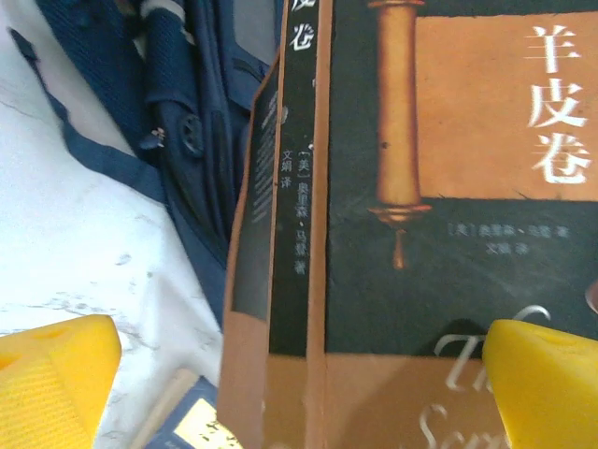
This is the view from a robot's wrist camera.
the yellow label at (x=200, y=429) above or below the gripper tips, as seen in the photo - Below.
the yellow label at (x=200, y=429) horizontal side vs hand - Left.
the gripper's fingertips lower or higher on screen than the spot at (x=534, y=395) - Higher.
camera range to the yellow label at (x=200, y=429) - 11.7 inches.
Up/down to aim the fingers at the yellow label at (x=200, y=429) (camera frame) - Down.
